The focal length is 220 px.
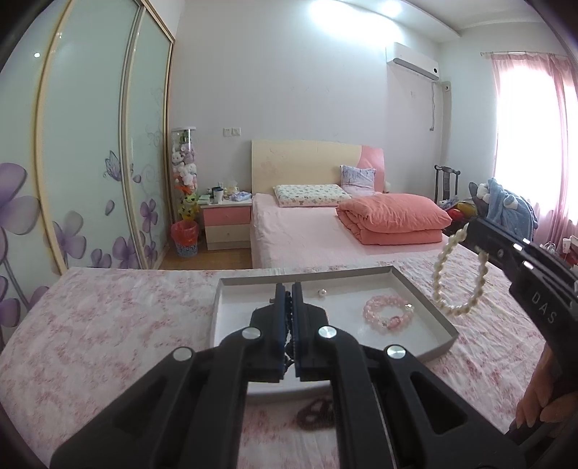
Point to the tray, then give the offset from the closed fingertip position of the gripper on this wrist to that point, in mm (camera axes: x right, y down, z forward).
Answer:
(413, 329), offset (191, 109, 147)

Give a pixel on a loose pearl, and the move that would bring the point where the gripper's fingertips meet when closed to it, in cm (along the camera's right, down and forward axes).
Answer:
(320, 293), offset (5.5, 6.2, 22.9)

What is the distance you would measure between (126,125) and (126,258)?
2.924 ft

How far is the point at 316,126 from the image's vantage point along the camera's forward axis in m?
2.097

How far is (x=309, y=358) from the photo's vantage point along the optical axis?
69 mm

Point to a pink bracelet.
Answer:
(388,314)

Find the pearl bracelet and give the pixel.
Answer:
(459,274)

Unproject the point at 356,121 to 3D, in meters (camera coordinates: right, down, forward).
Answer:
(0.747, -1.260, 2.140)

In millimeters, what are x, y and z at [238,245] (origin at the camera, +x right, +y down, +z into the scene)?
(-466, 93, 2036)

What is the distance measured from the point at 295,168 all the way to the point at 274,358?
220.4 cm

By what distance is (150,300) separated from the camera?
321 millimetres

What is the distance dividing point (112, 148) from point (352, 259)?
5.137 ft

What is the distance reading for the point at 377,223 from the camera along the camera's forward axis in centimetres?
117.3

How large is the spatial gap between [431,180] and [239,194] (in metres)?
2.591

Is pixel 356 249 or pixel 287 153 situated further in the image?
pixel 287 153

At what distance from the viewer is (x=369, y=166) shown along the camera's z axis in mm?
2266

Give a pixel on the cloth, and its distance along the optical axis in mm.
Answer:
(108, 325), 245 mm

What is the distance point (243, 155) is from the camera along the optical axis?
2087 mm

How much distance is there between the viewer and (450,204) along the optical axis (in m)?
1.948

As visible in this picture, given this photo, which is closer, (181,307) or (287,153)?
(181,307)

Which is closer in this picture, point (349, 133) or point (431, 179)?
point (349, 133)

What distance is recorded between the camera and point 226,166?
2.098 metres
